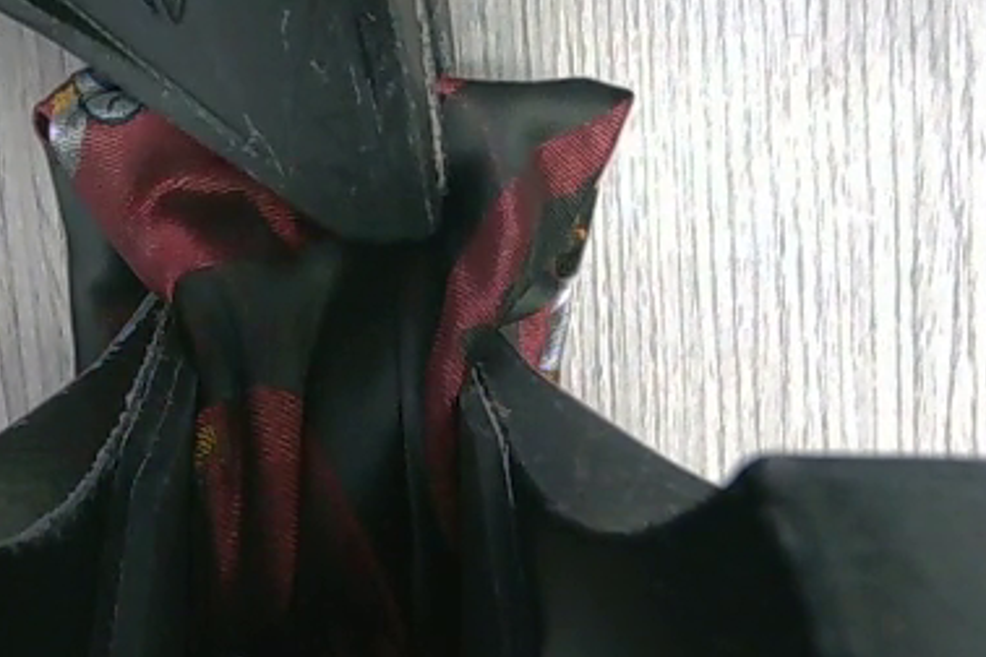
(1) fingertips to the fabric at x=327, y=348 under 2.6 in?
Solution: yes
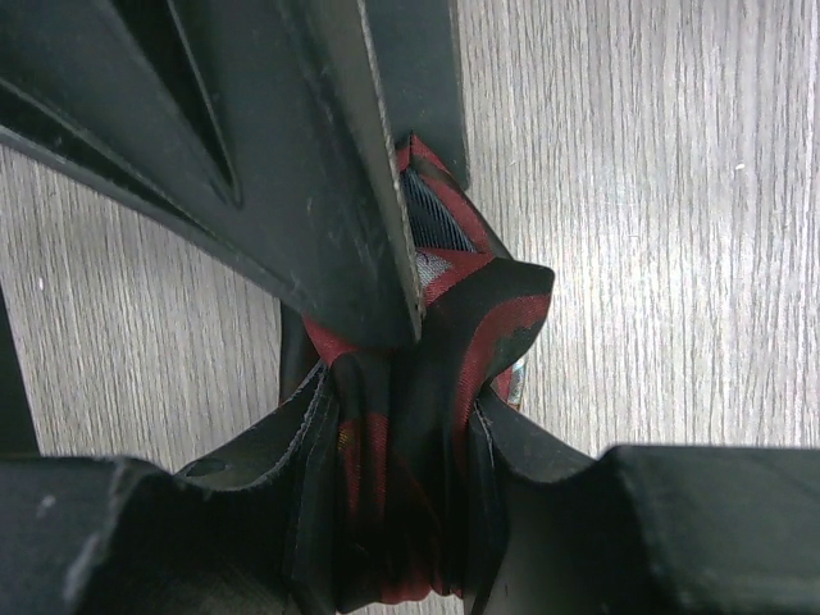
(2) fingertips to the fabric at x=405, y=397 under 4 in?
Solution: yes
